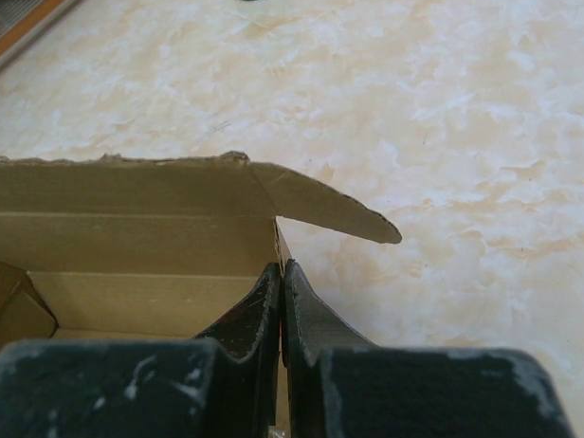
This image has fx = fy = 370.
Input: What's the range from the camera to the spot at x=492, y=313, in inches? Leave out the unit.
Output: 8.4
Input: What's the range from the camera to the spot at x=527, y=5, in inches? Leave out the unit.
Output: 12.7
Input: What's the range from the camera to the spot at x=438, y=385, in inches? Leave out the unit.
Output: 1.2
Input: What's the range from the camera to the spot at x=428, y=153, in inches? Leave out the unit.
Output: 10.8
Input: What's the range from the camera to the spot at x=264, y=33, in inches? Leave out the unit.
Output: 15.2
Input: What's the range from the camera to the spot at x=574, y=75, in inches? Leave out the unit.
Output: 11.0
